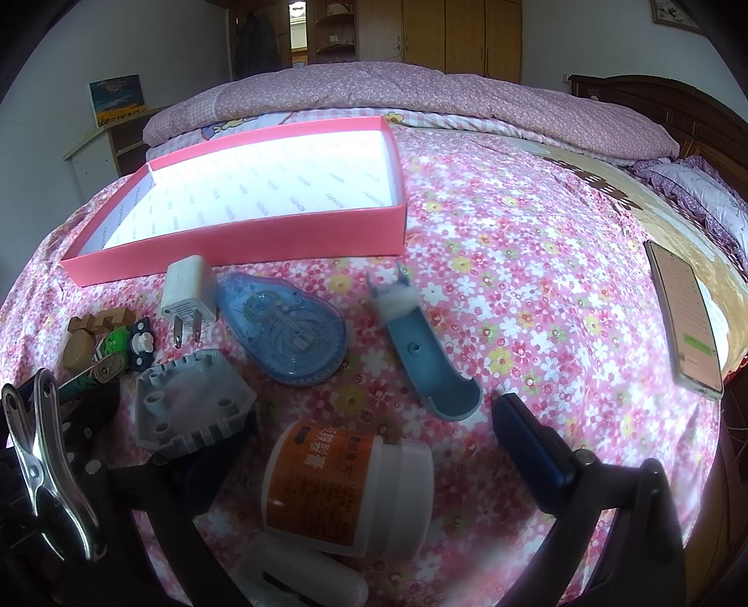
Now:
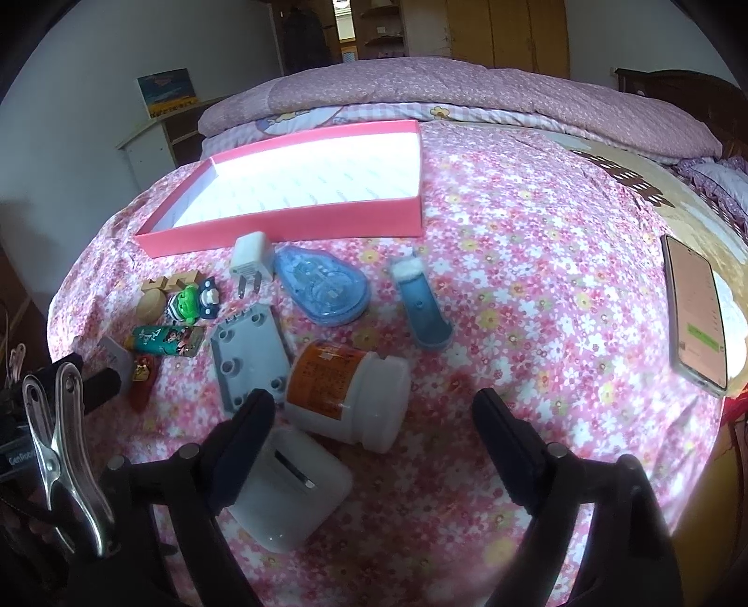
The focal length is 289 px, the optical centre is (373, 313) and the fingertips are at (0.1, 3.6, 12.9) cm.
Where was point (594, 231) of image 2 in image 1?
[588, 242]
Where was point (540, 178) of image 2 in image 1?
[520, 183]
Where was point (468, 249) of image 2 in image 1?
[460, 269]
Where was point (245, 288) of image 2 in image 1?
[183, 331]
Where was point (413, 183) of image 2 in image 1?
[383, 188]
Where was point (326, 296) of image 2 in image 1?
[290, 346]
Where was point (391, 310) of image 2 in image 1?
[379, 358]
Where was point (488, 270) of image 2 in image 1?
[488, 296]
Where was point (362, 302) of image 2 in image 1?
[340, 351]
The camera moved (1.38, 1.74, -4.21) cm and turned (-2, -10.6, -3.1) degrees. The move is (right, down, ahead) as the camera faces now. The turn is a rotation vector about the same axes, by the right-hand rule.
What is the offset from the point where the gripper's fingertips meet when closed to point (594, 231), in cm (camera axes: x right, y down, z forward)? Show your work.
Same point in image 1: (588, 242)
Lens distortion: significant, but it mostly cancels in the depth
With the camera's turn undone = (588, 242) rotated by (2, 10.6, 3.1) degrees = (693, 233)
Disparity in x = 693 - 594 = 99 px
Pixels from centre = 693 - 373 = 320 px
Depth = (focal length * move right - pixels from centre * move ahead) / disparity = (289 * 1.38 - 320 * (-4.21)) / 99 = (398.82 - (-1347.2)) / 99 = 1746.02 / 99 = 17.6 cm
Right of the camera ~ 17.9 cm
Down from the camera ~ -6.7 cm
From the fingertips = (right, down, depth) - fingertips = (17.9, -6.7, 17.6) - (0.1, 3.6, 12.9) = (17.8, -10.3, 4.7) cm
Between the fingers? no
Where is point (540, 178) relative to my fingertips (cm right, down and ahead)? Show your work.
Same point in image 1: (520, 183)
Lens distortion: too large to triangulate
Depth by eye ~ 23.4 cm
Right of the camera ~ 17.0 cm
Down from the camera ~ -13.8 cm
From the fingertips = (right, down, depth) - fingertips = (17.0, -13.8, 23.4) - (0.1, 3.6, 12.9) = (16.9, -17.4, 10.5) cm
Between the fingers? no
